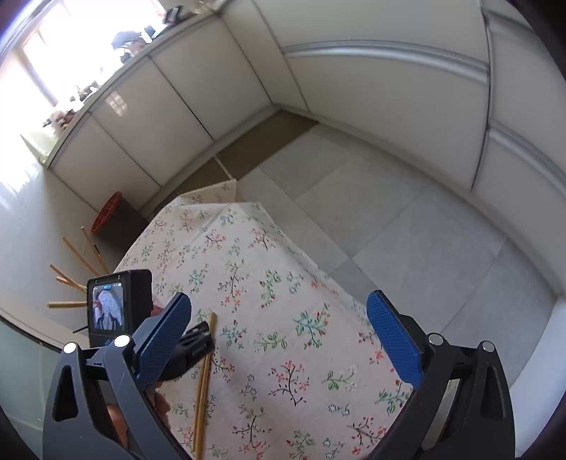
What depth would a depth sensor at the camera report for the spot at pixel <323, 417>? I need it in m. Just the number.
0.170
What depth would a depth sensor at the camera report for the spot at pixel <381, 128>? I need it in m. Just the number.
0.559
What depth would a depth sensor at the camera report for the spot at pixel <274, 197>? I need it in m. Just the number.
0.784
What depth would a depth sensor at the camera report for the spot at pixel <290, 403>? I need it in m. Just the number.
0.193
